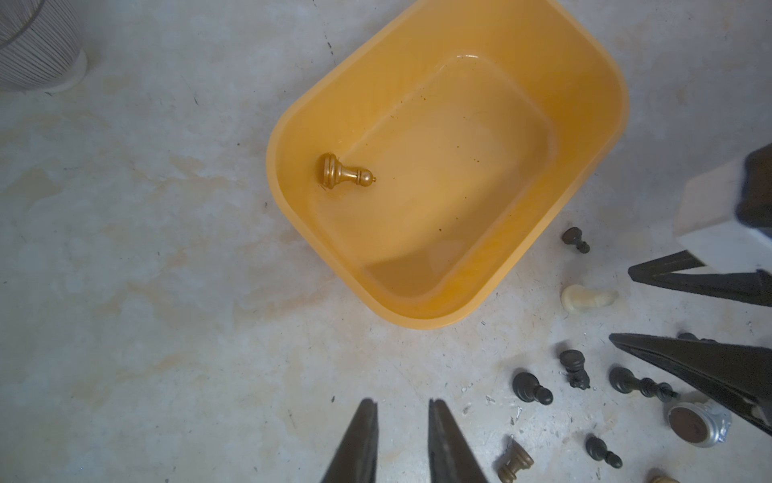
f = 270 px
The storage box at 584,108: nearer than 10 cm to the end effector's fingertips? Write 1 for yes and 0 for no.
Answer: 0
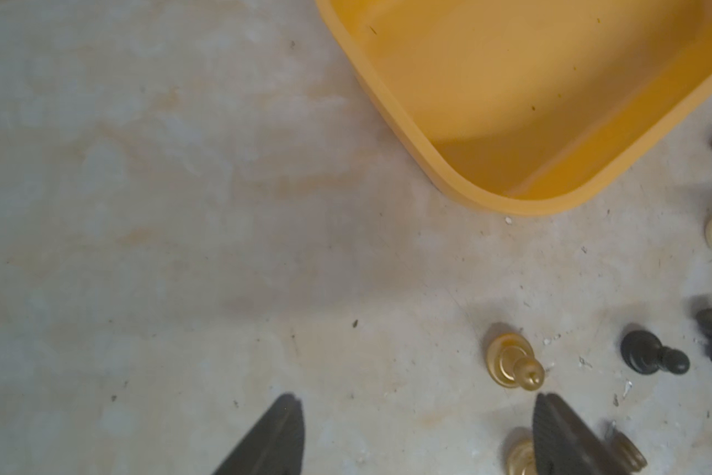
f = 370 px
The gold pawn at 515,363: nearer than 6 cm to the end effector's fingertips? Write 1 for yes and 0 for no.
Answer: 0
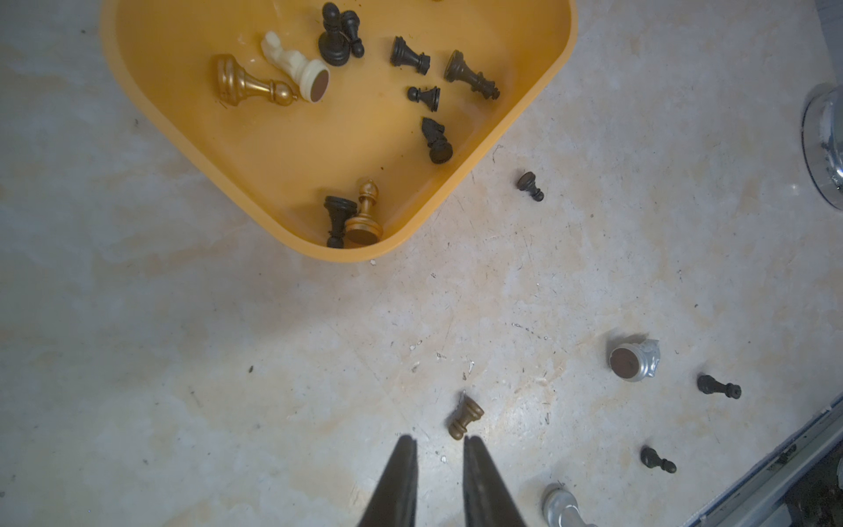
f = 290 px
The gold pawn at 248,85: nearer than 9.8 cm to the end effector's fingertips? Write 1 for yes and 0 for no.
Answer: 0
